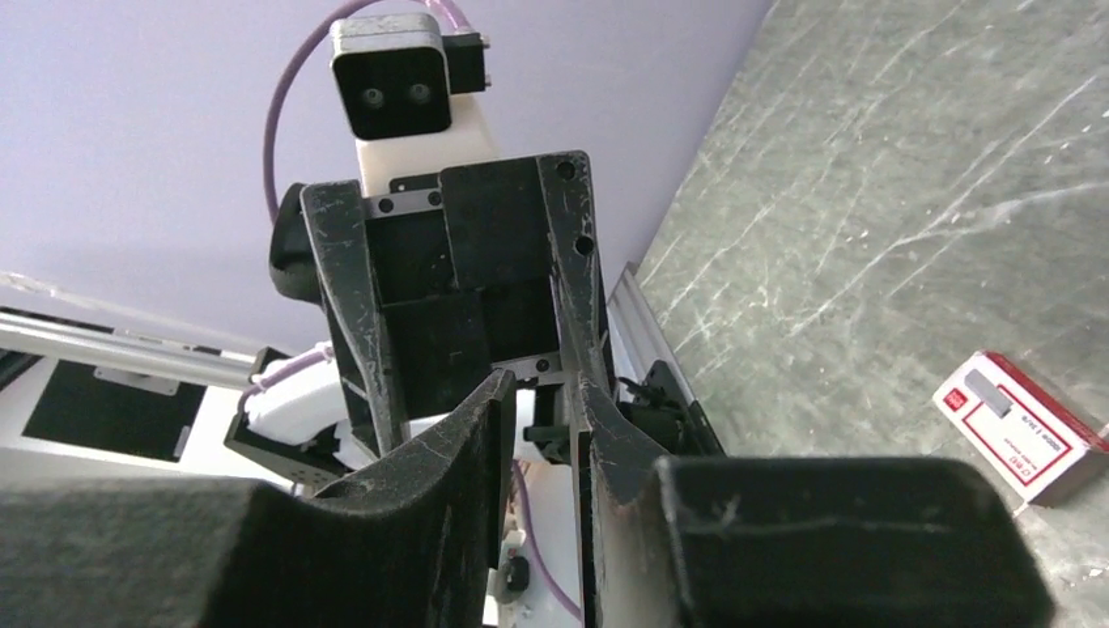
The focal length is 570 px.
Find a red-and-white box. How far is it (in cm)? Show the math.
Position in the image: (1041, 448)
Edges: (988, 461), (1052, 397)
Apparent size = sqrt((1052 - 988)^2 + (461 - 397)^2) = 91 px
True size ≈ 4.1 cm
Distance from the camera = focal length * true size / apparent size = 570 * 4.1 / 91 = 25.7 cm
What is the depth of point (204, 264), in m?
0.733
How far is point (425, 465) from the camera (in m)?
0.085
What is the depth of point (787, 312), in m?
0.461
